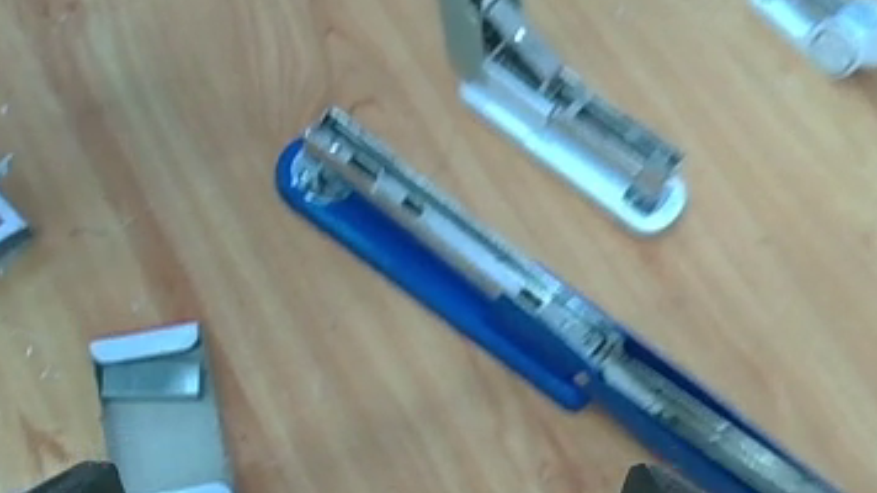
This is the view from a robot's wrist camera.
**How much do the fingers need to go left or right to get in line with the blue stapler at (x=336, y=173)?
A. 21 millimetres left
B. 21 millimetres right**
A

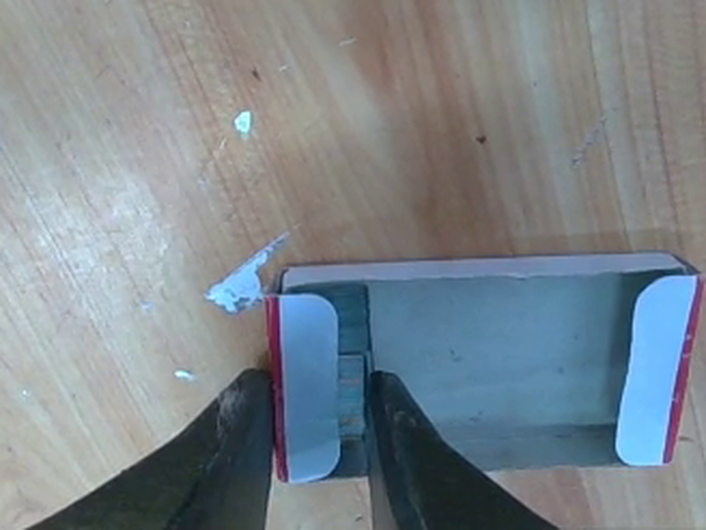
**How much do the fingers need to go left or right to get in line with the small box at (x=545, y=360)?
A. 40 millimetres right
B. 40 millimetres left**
A

